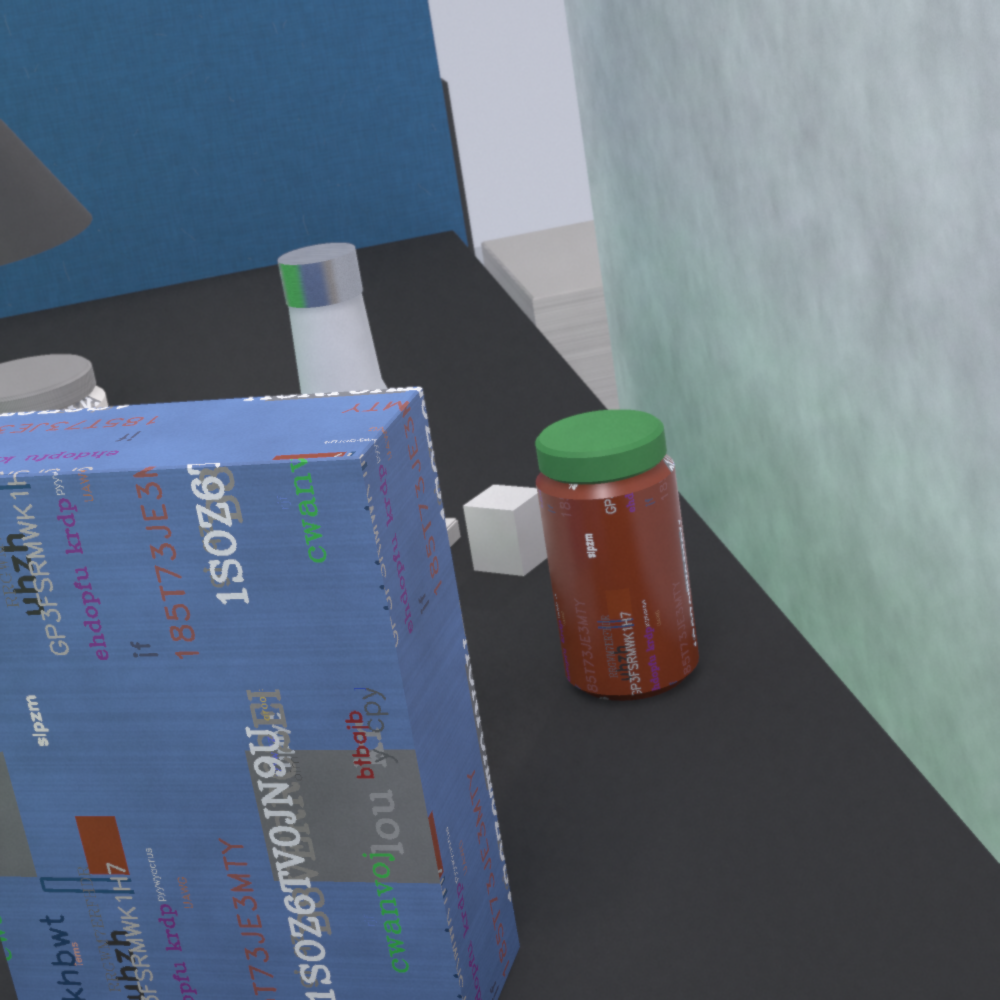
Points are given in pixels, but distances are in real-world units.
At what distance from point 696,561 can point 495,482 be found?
0.623ft

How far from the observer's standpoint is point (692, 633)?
864mm

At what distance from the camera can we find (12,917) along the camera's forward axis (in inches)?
26.27

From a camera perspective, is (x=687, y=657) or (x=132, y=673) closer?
(x=132, y=673)

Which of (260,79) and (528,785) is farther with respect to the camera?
(260,79)

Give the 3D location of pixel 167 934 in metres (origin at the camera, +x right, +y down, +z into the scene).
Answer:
(-0.112, 0.147, 0.652)

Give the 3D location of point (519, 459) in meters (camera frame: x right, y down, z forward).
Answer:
(0.012, -0.025, 1.177)

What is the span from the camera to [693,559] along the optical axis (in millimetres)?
995

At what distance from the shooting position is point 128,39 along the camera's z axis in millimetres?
1678

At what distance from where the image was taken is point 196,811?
0.629 meters

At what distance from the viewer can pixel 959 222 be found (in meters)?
0.964

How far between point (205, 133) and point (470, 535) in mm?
817

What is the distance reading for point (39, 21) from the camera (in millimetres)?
1659

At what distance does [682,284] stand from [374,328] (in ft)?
0.820

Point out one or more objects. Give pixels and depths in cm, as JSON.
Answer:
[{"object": "jar", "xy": [616, 554], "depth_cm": 82.8}]

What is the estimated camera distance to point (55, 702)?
0.627m

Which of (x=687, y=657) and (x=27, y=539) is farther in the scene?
(x=687, y=657)

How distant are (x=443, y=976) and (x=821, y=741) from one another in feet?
0.772
